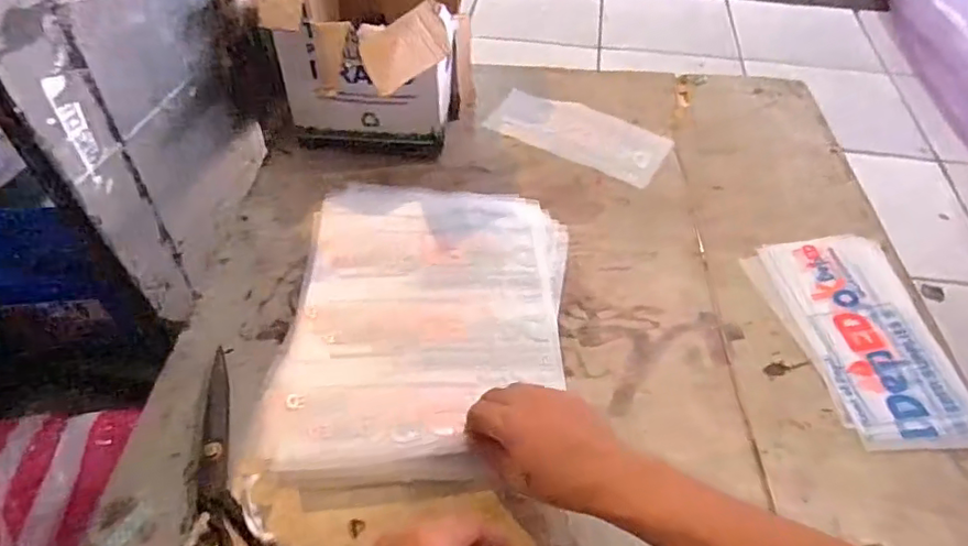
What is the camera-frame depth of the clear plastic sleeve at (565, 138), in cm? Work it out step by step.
Edge pixels: (500, 103), (660, 165)
Actual size across the line of sight ~ 24.0 cm
Apparent size = sqrt((660 - 500)**2 + (165 - 103)**2) = 172 px
Focal length ~ 610 px
Depth = focal length * actual size / apparent size = 610 * 24.0 / 172 = 85.1 cm
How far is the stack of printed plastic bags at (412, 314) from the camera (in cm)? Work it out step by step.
Edge pixels: (265, 390), (564, 388)
Actual size across the line of sight ~ 30.8 cm
Apparent size = sqrt((564 - 265)**2 + (390 - 388)**2) = 299 px
Depth = focal length * actual size / apparent size = 610 * 30.8 / 299 = 62.8 cm
